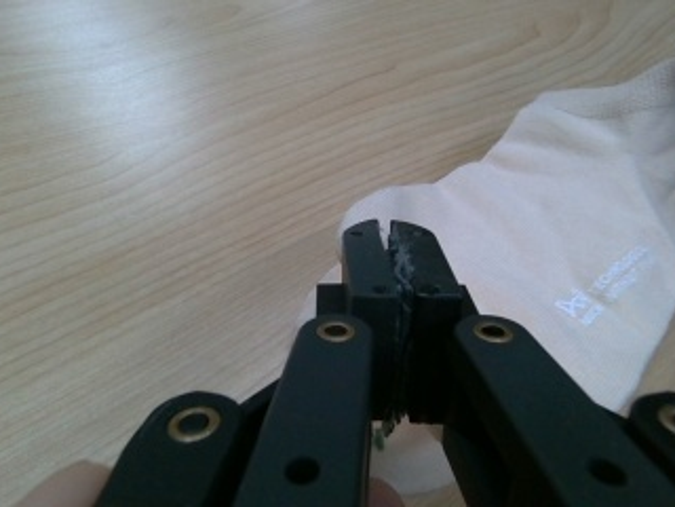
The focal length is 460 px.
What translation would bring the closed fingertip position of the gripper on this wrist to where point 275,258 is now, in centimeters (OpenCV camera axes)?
(-3.4, -0.6, 5.9)

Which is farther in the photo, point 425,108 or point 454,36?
point 454,36

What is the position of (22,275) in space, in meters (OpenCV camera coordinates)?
(-0.107, 0.008, 0.155)

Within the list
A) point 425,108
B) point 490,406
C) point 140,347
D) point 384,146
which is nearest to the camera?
point 490,406

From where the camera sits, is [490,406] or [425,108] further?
[425,108]

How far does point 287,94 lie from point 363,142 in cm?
5.0

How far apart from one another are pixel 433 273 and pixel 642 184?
131mm

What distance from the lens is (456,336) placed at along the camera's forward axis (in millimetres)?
73

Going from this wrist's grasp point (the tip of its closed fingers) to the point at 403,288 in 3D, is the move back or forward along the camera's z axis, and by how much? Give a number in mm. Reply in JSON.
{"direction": "back", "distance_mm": 28}

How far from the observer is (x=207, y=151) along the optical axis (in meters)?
0.202

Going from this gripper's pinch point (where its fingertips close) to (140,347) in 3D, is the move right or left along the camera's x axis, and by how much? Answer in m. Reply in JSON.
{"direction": "left", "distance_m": 0.073}

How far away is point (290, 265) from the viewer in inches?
6.79

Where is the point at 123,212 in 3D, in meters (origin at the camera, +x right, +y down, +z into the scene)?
(-0.082, -0.016, 0.176)

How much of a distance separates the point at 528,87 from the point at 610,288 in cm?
18.6

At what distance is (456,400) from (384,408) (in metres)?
0.013

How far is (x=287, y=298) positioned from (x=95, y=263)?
0.226 ft

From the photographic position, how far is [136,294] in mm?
156

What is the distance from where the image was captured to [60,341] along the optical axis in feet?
0.470

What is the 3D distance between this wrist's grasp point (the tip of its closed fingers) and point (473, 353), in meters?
0.047

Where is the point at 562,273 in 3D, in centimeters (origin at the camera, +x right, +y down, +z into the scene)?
(6.2, 0.6, 12.6)

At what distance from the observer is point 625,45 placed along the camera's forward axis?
323mm

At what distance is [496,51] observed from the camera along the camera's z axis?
0.291 meters

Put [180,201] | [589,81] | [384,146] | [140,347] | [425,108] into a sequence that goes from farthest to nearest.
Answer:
1. [589,81]
2. [425,108]
3. [384,146]
4. [180,201]
5. [140,347]

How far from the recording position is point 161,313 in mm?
153

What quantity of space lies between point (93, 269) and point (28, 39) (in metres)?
0.154

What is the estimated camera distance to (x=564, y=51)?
30.4cm
